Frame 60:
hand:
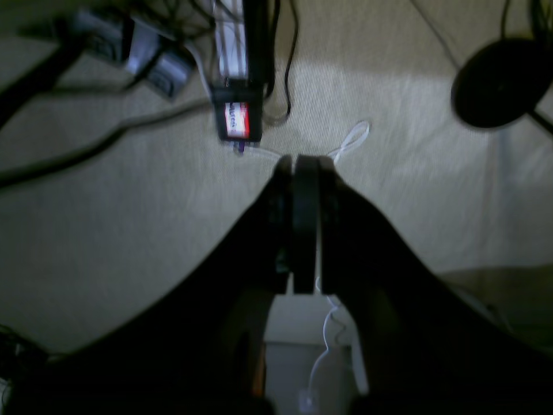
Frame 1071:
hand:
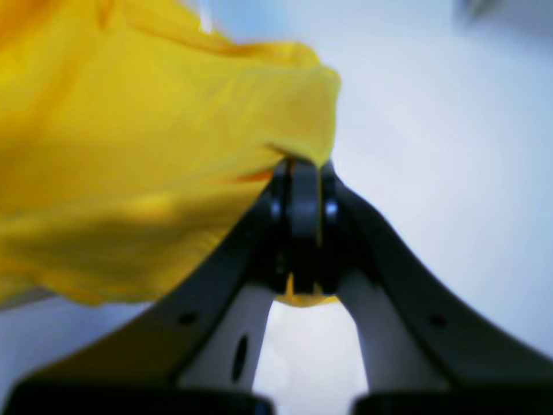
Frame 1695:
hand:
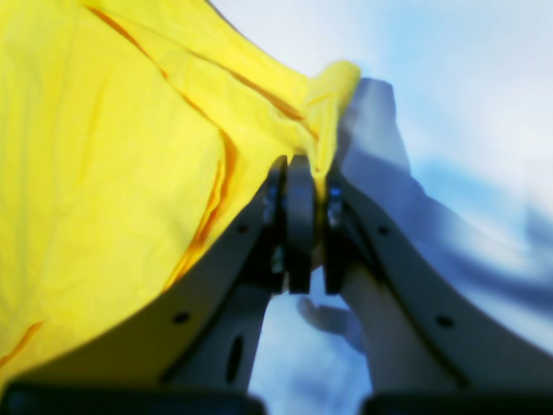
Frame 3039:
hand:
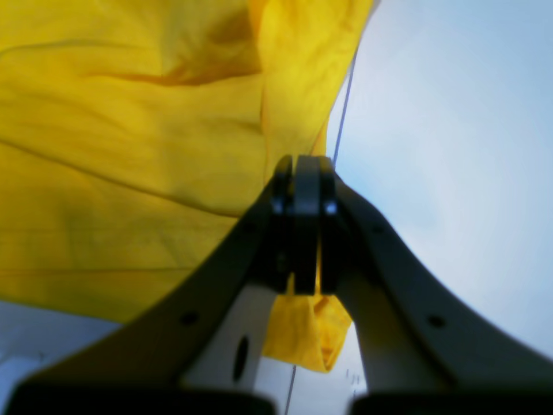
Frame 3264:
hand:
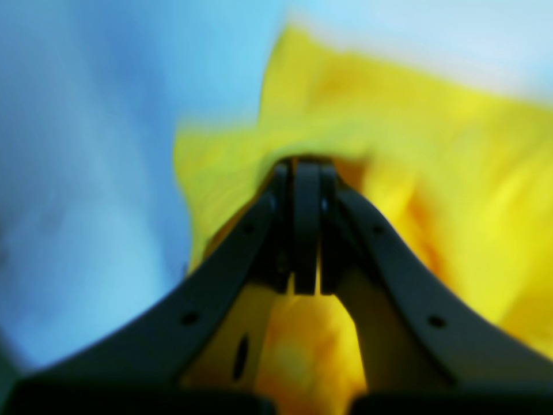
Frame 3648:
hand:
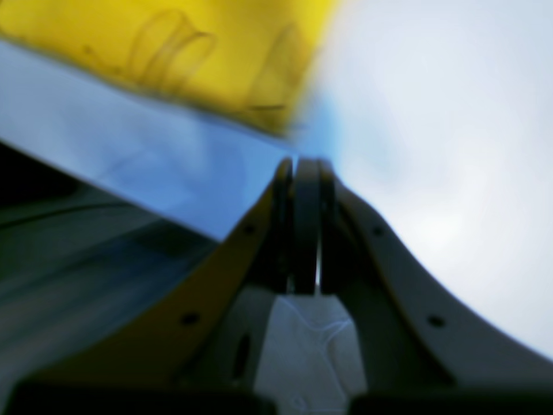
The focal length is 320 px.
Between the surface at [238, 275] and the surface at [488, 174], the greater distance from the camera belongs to the surface at [488, 174].
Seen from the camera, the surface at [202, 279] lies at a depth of 0.07 m.
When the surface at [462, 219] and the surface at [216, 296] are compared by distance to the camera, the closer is the surface at [216, 296].
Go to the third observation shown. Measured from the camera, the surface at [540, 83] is 0.10 m away.
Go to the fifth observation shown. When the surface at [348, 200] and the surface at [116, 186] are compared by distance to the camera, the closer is the surface at [348, 200].
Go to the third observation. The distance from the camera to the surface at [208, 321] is 0.06 m.
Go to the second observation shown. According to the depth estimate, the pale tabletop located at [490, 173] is 0.31 m from the camera.
